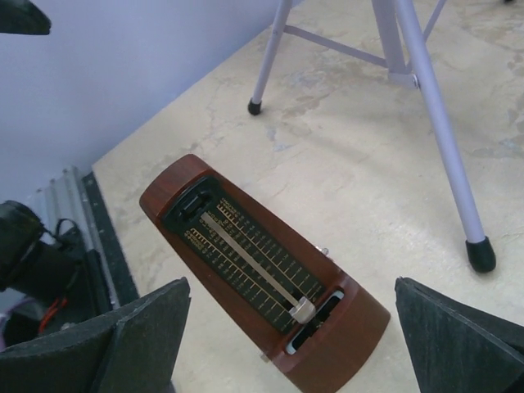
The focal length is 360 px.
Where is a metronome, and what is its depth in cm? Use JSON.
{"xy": [312, 318], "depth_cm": 23.4}
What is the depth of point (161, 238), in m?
0.461
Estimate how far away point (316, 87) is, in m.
0.526
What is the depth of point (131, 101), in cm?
66.9
